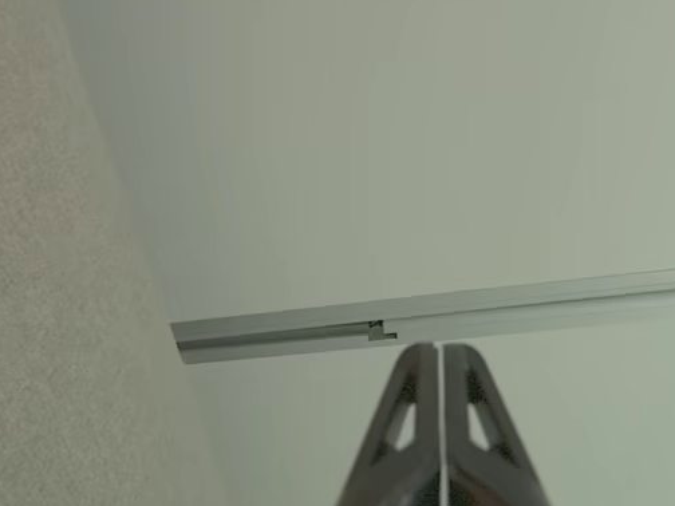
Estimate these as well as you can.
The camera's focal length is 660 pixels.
Can you tell me whether the spot at pixel (36, 129) or the spot at pixel (472, 101) is closer to the camera? Answer in a sentence.

I'd say the spot at pixel (36, 129).

farther from camera: the spot at pixel (372, 189) than the spot at pixel (105, 295)?

yes

Between the spot at pixel (165, 18) and the spot at pixel (572, 321), how much farther out is the latter in meters? Round it. Answer in a sentence.

That's about 0.12 metres.

What's the distance between the spot at pixel (36, 129) and the spot at pixel (165, 18) in meters? Round it. Tell me briefly.

Roughly 0.36 metres in a straight line.

What is the distance between the camera and the spot at pixel (192, 329) in meters? Round it. Tell me briefly.

About 0.81 metres.

What is the Euclidean distance between the spot at pixel (372, 189) and the spot at pixel (572, 321) in meters? Round it. Answer in a sentence.

I get 0.30 metres.

